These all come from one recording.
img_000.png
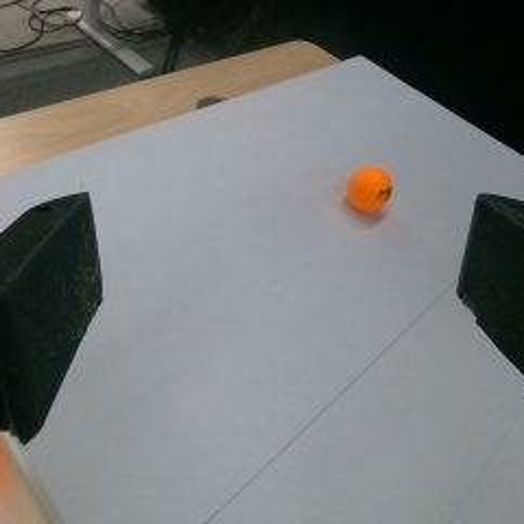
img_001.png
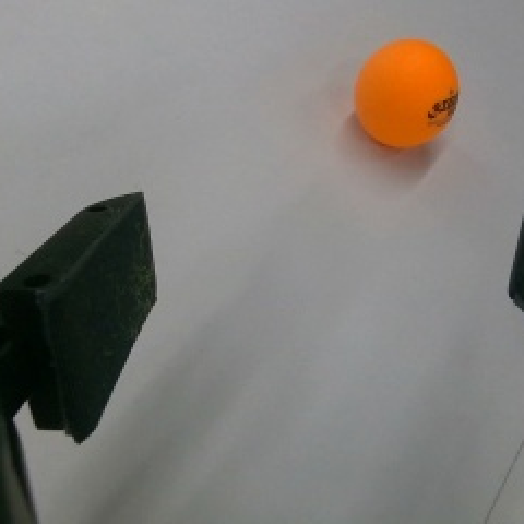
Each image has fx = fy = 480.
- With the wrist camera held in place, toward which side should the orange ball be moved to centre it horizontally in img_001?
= left
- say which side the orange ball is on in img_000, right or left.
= right
